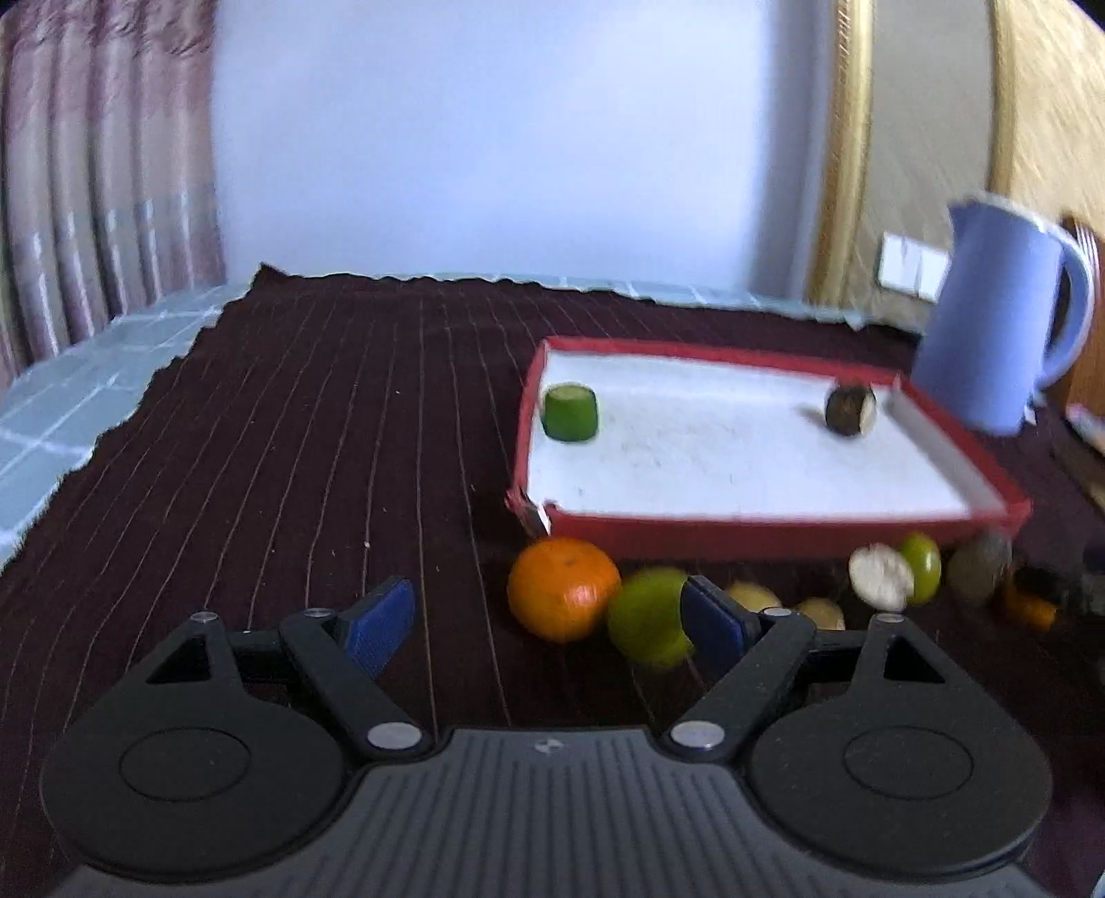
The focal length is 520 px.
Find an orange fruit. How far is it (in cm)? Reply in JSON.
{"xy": [561, 584], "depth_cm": 18.2}
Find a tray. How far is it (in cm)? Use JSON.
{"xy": [715, 456], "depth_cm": 30.9}
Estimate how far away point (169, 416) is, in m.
0.314
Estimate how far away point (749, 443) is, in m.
0.323
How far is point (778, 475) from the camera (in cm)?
29.5
